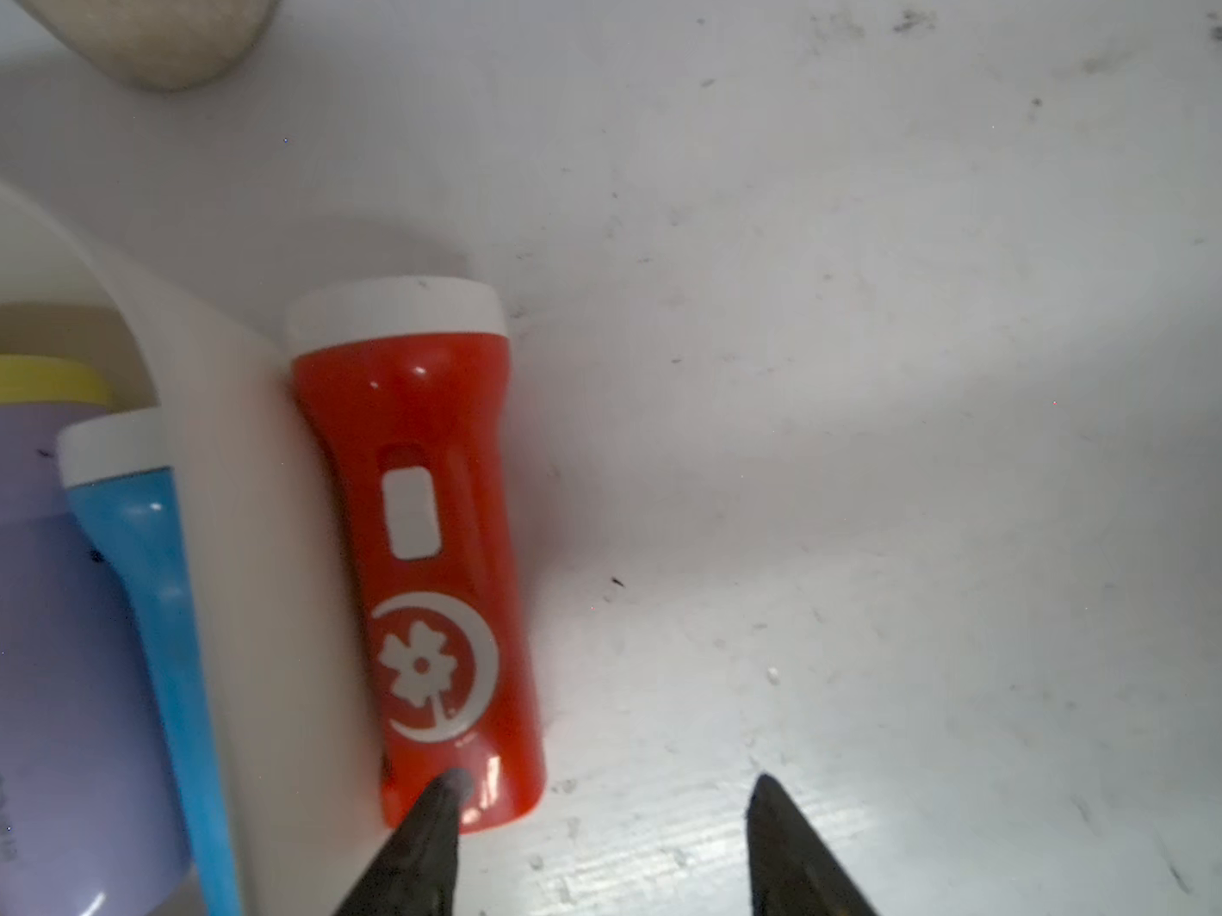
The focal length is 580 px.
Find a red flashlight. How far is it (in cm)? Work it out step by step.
Position in the image: (398, 349)
Opposite edges: (388, 278), (470, 830)
Span in pixels = sqrt((470 - 388)^2 + (830 - 278)^2) = 558 px
Real span ≈ 11.3 cm
Distance = focal length * real span / span in pixels = 580 * 11.3 / 558 = 11.7 cm
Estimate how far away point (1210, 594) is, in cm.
15.8
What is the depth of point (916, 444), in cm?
15.9
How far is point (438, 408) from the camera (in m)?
0.121
